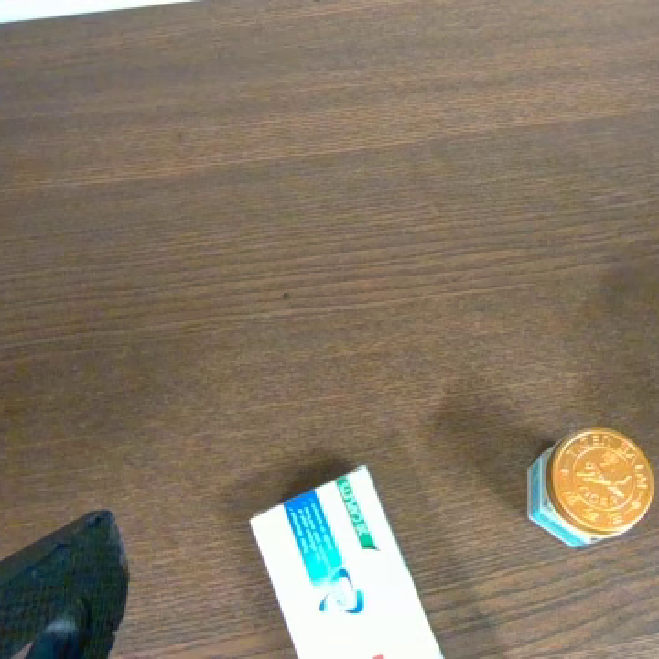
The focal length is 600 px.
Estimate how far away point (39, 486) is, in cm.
27.4
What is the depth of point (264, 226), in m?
0.333
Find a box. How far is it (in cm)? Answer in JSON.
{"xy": [414, 614], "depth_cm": 22.7}
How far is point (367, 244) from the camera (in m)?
0.328
